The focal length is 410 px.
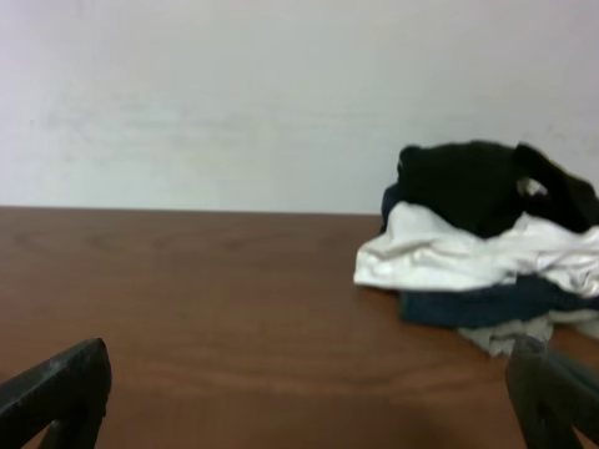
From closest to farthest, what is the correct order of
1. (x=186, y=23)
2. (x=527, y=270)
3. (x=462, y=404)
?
(x=462, y=404) < (x=527, y=270) < (x=186, y=23)

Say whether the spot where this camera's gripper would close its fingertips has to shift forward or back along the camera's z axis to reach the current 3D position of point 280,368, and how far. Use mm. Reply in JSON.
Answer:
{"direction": "forward", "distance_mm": 273}

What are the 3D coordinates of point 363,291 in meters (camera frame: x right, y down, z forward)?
(0.075, 0.077, 0.467)

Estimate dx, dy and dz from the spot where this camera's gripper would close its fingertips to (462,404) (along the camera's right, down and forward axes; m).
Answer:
(0.132, 0.113, 0.234)

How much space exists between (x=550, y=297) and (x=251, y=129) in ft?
1.417

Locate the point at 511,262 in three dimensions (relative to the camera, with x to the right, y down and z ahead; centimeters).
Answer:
(20.1, 3.6, 38.0)

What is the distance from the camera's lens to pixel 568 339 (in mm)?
391

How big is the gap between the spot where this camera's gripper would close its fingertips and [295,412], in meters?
0.259

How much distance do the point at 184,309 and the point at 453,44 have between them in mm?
470

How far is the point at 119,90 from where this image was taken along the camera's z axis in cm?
58.4

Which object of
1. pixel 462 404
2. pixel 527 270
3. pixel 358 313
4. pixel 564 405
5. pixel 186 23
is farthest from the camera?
pixel 186 23

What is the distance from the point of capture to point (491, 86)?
21.32 inches

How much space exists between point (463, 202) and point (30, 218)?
64.3 cm

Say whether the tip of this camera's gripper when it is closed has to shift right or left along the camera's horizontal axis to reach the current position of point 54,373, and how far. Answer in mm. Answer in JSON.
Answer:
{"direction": "left", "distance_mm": 48}

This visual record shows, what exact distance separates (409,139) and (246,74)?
0.249 m

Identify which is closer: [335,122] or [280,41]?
[280,41]

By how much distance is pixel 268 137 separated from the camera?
0.599 metres

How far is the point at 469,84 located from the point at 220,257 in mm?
409

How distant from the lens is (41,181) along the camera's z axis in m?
0.664

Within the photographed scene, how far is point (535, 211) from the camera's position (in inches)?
16.08

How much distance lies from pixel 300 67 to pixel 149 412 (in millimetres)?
445

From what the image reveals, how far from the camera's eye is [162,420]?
1.055ft

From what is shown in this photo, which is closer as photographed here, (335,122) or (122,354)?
(122,354)

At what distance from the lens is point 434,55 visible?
52.9cm

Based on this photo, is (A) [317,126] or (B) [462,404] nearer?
(B) [462,404]

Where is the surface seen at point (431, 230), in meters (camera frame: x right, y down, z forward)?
(0.133, 0.006, 0.407)

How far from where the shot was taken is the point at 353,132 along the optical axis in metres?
0.586
